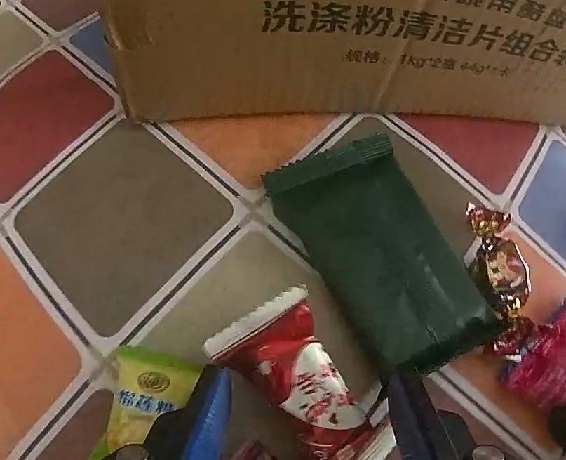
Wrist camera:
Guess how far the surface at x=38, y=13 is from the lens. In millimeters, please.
In camera coordinates, the surface at x=38, y=13 has a depth of 203 millimeters.
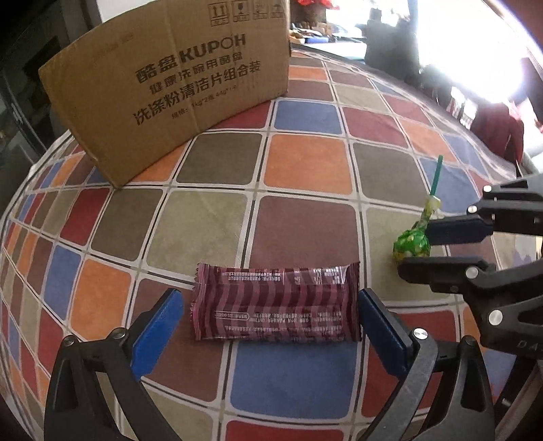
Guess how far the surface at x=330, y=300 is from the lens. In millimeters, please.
In camera coordinates, the surface at x=330, y=300 has a depth of 103 millimeters.
